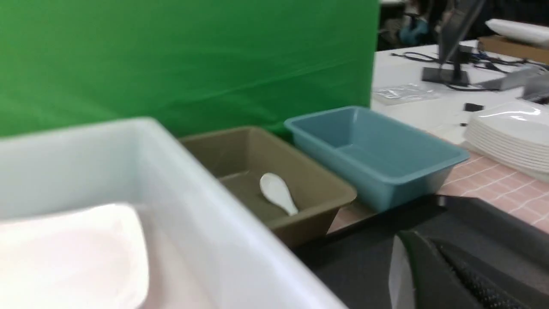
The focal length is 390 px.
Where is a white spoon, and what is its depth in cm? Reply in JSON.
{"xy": [275, 191], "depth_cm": 68.3}
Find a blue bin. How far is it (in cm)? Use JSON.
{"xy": [393, 160], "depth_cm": 84.0}
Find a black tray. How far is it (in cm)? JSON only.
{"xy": [348, 258], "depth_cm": 56.4}
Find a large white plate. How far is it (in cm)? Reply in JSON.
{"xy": [75, 264], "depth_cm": 50.3}
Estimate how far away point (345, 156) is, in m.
0.678
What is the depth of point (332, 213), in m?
0.555
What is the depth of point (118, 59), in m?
0.576
